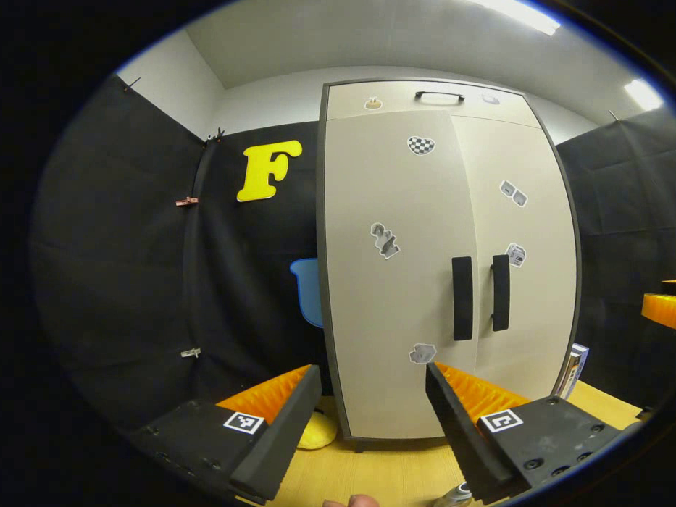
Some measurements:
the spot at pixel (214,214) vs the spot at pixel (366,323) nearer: spot at pixel (366,323)
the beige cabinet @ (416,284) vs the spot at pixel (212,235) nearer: beige cabinet @ (416,284)
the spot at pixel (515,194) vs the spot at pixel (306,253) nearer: spot at pixel (515,194)
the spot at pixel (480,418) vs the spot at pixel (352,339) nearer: spot at pixel (480,418)
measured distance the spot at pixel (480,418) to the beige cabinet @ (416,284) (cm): 31.9
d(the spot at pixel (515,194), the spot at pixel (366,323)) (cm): 40.1
